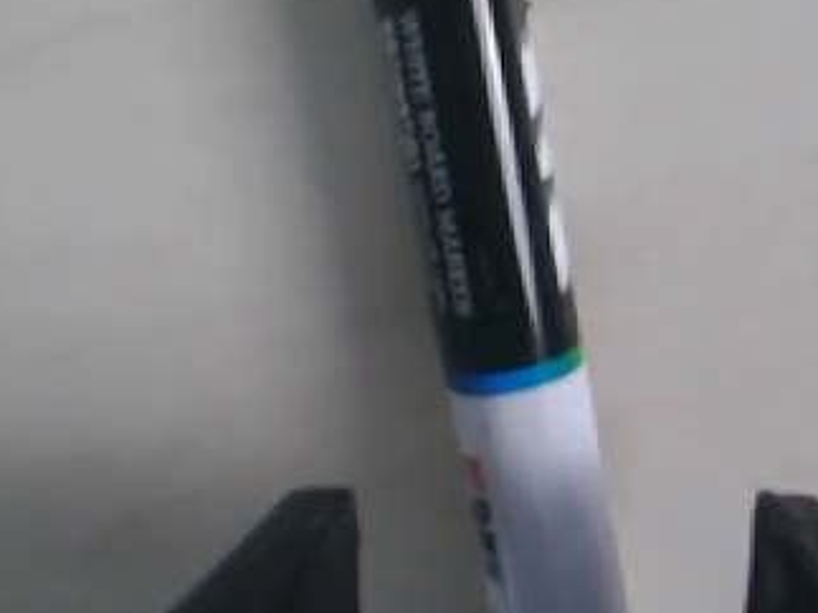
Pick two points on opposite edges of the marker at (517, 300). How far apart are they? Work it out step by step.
True size ~ 1.4 cm
Endpoints: (436, 316), (570, 290)
Size in the image = sqrt((570 - 436)**2 + (316 - 290)**2) = 136 px
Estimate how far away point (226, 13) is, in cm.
13.1
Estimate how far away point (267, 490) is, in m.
0.14
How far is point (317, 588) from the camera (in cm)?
10.0
